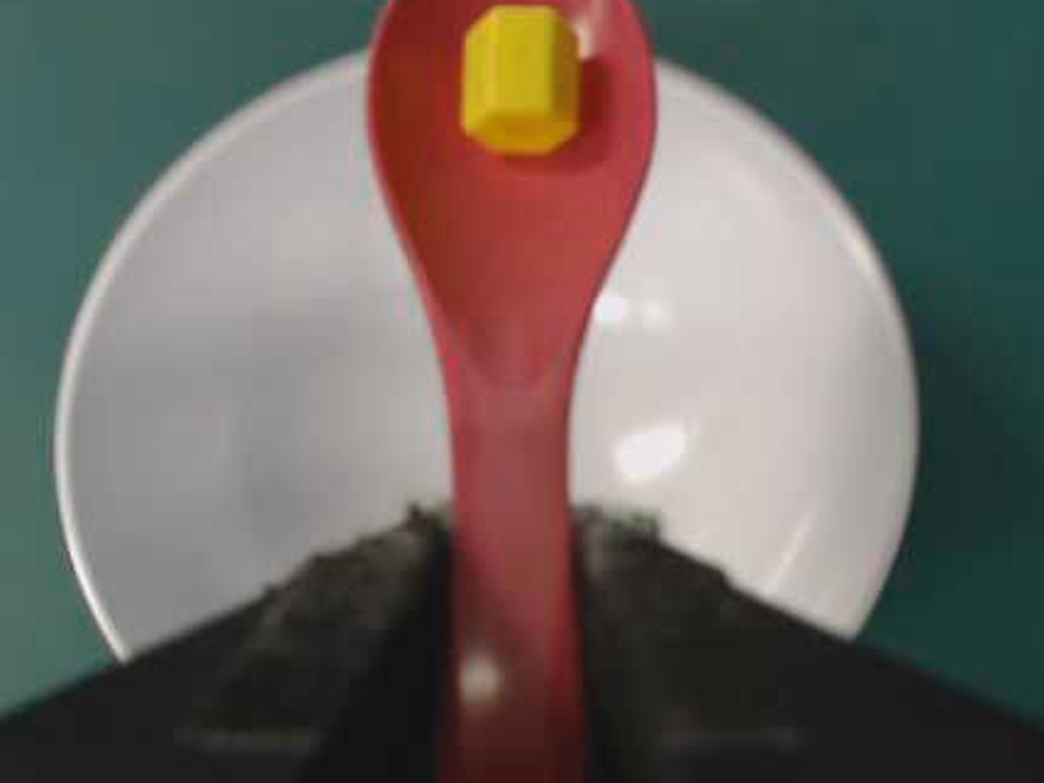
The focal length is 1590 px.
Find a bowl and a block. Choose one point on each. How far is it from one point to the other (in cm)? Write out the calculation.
Bowl: at (254, 401), depth ≈ 32.1 cm
Block: at (515, 81), depth ≈ 15.6 cm
Difference across the image ≈ 5.9 cm
Depth difference = 32.1 - 15.6 = 16.5 cm
Total distance = √(difference across the image² + depth difference²) = √(5.9² + 16.5²) = 17.5 cm
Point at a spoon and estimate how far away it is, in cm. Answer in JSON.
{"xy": [513, 354], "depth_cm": 15.7}
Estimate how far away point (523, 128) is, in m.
0.158
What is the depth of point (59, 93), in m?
0.383
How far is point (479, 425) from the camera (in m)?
0.156
